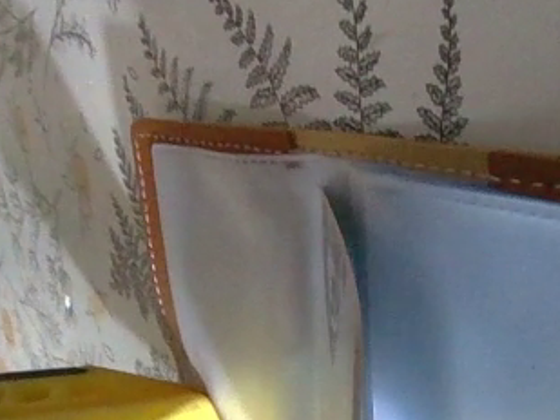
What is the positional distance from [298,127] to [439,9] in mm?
39

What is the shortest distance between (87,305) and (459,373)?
176mm

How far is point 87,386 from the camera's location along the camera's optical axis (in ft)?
0.574

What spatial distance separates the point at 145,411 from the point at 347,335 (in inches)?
2.39

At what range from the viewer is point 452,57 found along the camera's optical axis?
0.094 metres

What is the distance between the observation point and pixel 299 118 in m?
0.126

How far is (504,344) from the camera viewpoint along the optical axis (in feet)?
0.297

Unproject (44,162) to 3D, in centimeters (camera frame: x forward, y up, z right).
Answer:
(25.6, 1.7, -8.2)

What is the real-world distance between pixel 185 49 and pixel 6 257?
21.4 centimetres

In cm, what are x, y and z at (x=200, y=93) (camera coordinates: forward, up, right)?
(15.4, 2.5, -1.7)

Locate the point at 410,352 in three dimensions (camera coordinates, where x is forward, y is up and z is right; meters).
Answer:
(0.107, -0.022, 0.020)

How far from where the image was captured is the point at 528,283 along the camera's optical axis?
8.5 cm

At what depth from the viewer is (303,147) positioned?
126mm

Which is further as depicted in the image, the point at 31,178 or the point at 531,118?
the point at 31,178

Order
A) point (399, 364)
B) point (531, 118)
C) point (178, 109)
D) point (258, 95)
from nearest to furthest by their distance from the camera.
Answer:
point (531, 118) → point (399, 364) → point (258, 95) → point (178, 109)

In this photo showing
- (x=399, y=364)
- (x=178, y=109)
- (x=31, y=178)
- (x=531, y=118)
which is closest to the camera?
(x=531, y=118)

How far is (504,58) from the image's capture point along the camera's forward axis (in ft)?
0.287

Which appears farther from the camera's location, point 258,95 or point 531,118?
point 258,95

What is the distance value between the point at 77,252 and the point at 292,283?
13.4cm

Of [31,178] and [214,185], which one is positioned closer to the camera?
[214,185]

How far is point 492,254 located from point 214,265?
0.255 ft

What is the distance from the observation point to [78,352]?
26.8cm

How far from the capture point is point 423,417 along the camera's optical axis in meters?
0.107
